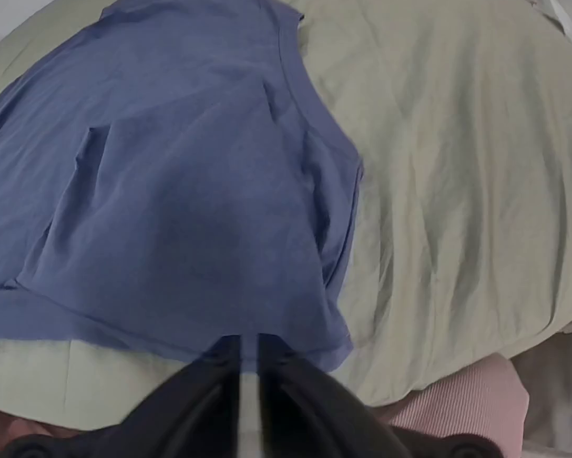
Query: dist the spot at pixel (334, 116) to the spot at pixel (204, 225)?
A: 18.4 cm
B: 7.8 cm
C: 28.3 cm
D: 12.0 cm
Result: D
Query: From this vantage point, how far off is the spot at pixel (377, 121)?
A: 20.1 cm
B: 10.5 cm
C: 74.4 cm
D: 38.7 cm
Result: A
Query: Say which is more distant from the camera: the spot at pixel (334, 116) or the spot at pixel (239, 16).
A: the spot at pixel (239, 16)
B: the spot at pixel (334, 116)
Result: A
